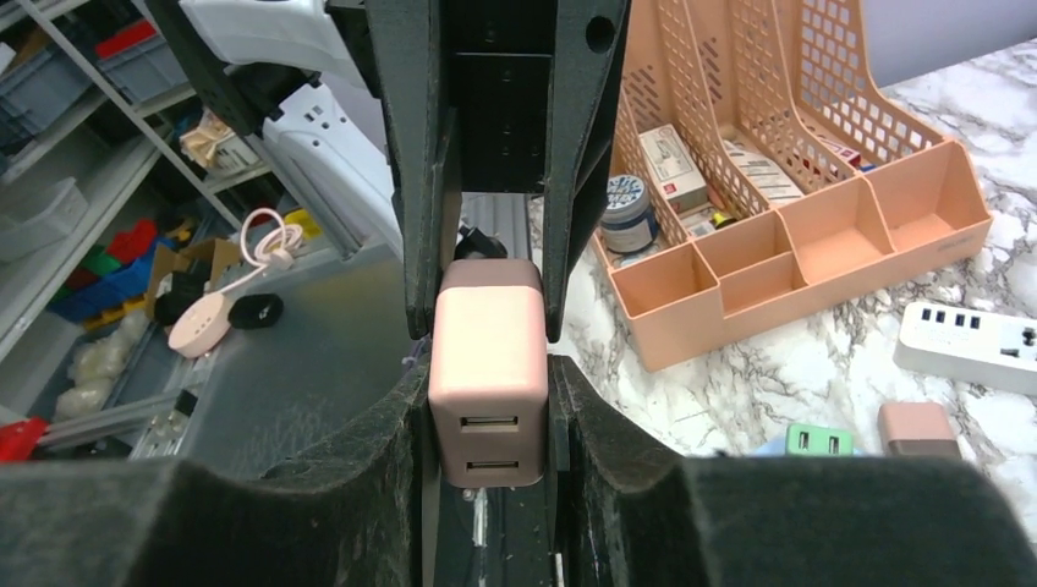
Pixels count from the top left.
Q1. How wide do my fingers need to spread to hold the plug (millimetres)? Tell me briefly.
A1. I'd estimate 24 millimeters.

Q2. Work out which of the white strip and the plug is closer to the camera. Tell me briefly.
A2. It's the plug.

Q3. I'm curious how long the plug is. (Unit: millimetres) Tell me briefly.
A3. 56 millimeters or so.

